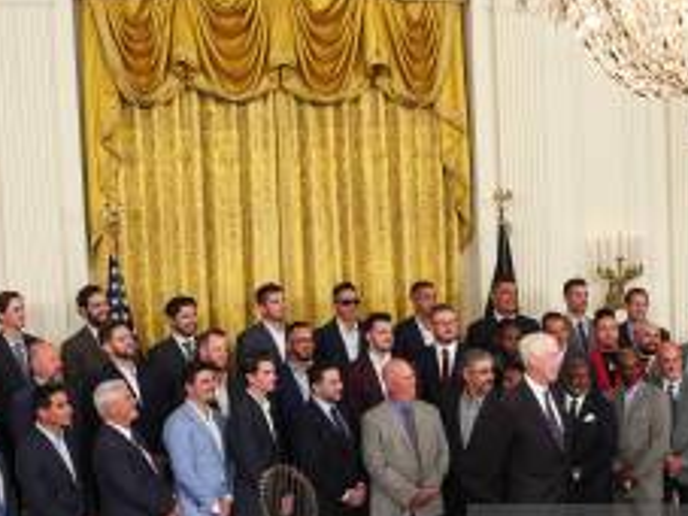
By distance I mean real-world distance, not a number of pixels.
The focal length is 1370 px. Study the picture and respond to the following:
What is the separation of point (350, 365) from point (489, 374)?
5.11 ft

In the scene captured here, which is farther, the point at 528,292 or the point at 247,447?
the point at 528,292

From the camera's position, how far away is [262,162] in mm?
10366

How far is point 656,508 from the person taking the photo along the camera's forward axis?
8.59m

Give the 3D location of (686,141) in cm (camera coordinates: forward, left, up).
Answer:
(1146, -281, 94)

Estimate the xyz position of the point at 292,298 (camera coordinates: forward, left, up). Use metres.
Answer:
(10.40, 0.39, -0.31)

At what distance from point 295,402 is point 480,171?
3.13m

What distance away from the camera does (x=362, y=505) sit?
26.8 feet

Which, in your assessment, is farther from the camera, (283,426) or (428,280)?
(428,280)

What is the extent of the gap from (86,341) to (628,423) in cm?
346

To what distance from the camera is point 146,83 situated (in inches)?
391

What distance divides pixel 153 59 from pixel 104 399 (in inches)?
137

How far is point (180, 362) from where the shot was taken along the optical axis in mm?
8829

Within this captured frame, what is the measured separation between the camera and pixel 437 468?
7.82m

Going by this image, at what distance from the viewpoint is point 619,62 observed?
5947 millimetres

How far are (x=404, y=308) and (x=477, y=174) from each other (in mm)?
1182

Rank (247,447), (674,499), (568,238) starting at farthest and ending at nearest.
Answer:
(568,238)
(674,499)
(247,447)

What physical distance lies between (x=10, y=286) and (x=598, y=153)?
4.77 m

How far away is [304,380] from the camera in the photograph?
28.6 feet

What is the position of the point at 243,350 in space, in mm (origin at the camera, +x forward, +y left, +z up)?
(8982, 659, -611)

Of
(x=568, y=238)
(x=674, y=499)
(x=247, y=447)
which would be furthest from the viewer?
(x=568, y=238)

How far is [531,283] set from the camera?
10832 mm
